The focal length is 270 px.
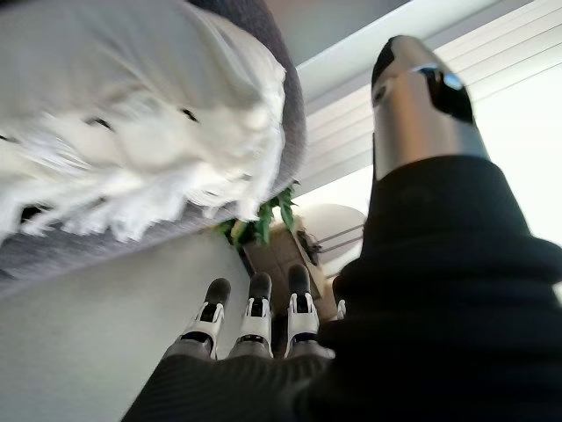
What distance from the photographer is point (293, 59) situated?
0.896 metres

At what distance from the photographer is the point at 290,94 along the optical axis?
0.624 metres

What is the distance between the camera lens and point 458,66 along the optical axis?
132.2 cm

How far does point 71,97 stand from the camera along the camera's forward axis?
20.6 centimetres

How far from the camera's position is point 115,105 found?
0.675 feet

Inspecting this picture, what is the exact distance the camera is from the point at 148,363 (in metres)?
0.867

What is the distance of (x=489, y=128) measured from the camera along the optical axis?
1.447 meters

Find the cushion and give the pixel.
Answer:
(132, 114)

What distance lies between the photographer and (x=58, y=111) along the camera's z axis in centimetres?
20.9
